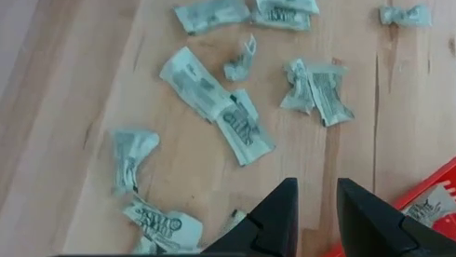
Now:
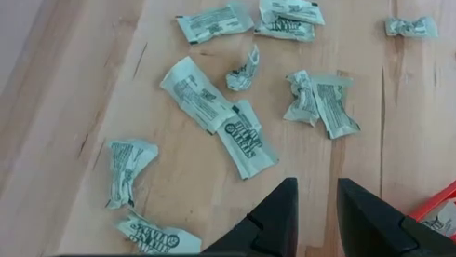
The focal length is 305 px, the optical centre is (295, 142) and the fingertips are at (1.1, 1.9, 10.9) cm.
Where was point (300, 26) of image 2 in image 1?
[295, 15]
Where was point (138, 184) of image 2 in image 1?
[141, 172]
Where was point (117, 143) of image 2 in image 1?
[120, 133]
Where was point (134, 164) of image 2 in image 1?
[137, 152]
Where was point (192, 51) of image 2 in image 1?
[189, 42]
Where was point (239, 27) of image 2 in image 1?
[236, 17]
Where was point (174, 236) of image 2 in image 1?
[177, 220]
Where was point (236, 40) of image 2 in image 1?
[233, 30]
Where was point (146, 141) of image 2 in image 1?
[148, 130]
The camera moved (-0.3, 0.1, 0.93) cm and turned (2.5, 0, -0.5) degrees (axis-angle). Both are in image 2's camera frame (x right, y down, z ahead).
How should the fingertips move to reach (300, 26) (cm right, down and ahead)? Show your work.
In image 1: (295, 15)
Lens distortion: small
Without the rotation = (295, 15) rotated by (-2.5, 0, 0.5) degrees = (296, 30)
Disparity in x = 296 - 300 = -4 px, too small to triangulate
Depth ≈ 27.6 cm
Right of the camera = (x - centre x) * depth / focal length = (300 - 295) * 27.6 / 305 = 0.5 cm
Down from the camera = (y - centre y) * depth / focal length = (26 - 142) * 27.6 / 305 = -10.5 cm
From the fingertips = (right, down, depth) - fingertips = (0.5, -10.5, 27.6) - (1.1, 1.9, 10.9) = (-0.6, -12.4, 16.7) cm
Is that point where the fingertips would close? no
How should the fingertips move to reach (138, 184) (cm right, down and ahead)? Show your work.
In image 1: (141, 172)
Lens distortion: small
Without the rotation = (141, 172) rotated by (-2.5, 0, 0.5) degrees = (140, 184)
Disparity in x = 140 - 138 = 2 px, too small to triangulate
Depth ≈ 21.5 cm
Right of the camera = (x - centre x) * depth / focal length = (138 - 295) * 21.5 / 305 = -11.1 cm
Down from the camera = (y - centre y) * depth / focal length = (184 - 142) * 21.5 / 305 = 3.0 cm
From the fingertips = (right, down, depth) - fingertips = (-11.1, 3.0, 21.5) - (1.1, 1.9, 10.9) = (-12.2, 1.1, 10.6) cm
Is that point where the fingertips would close? no
